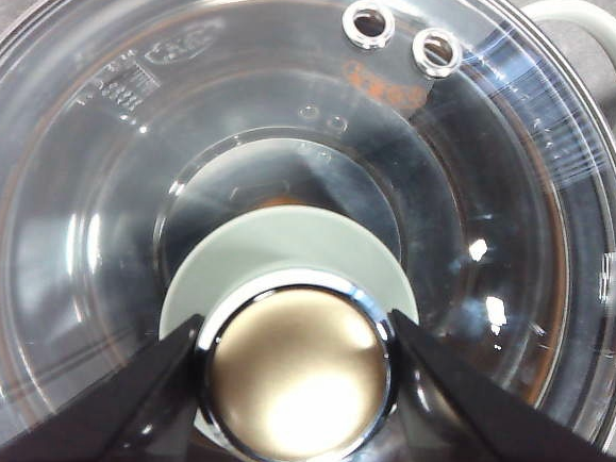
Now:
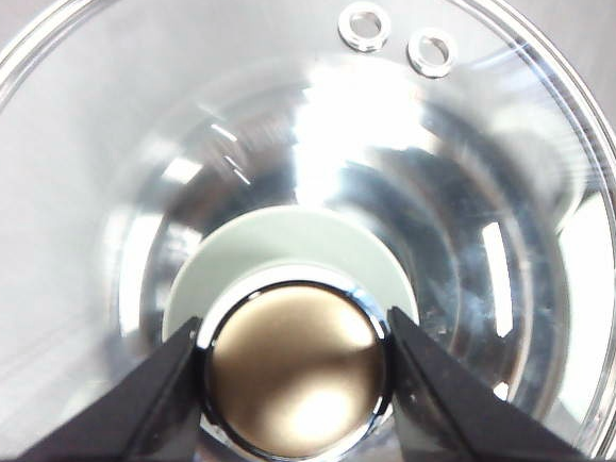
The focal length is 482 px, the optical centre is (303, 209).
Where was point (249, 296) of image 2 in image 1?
moved
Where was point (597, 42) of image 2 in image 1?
out of view
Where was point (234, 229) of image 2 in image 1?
moved
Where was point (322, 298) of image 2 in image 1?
moved
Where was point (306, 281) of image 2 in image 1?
moved
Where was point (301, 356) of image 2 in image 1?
moved
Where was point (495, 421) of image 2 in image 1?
on the gripper
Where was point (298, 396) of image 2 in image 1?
moved
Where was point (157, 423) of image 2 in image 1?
on the gripper
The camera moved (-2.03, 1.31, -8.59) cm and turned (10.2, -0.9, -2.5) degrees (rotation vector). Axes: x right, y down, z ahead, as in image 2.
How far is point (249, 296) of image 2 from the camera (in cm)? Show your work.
In image 1: it moved, so can't triangulate
Estimated depth ~ 10.1 cm
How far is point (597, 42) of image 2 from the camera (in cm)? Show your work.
In image 1: out of view, so can't triangulate
Estimated depth ~ 41.1 cm
